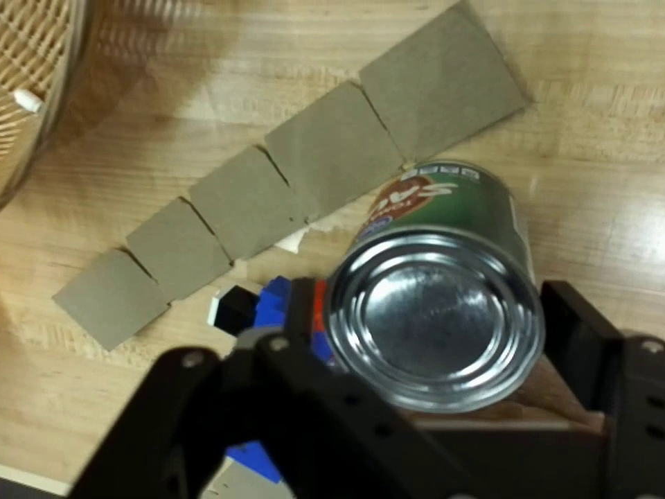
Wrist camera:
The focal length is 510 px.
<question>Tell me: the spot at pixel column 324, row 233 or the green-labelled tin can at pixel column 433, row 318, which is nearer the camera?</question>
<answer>The green-labelled tin can at pixel column 433, row 318 is the nearer one.</answer>
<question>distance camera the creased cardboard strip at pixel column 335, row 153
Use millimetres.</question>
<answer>That's 215 mm.</answer>
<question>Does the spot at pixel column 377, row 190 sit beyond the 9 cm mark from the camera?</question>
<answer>yes</answer>
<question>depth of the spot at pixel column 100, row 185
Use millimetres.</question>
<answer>263 mm from the camera.</answer>
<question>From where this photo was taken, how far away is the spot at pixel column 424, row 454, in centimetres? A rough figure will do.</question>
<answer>It's roughly 8 cm from the lens.</answer>
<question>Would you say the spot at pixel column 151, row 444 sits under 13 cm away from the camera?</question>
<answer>yes</answer>
